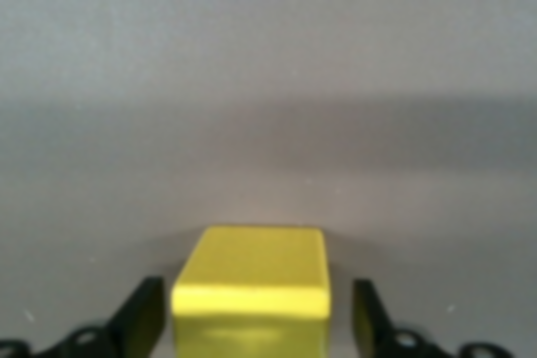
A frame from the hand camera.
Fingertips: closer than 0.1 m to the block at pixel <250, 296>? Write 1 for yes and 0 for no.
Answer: 1
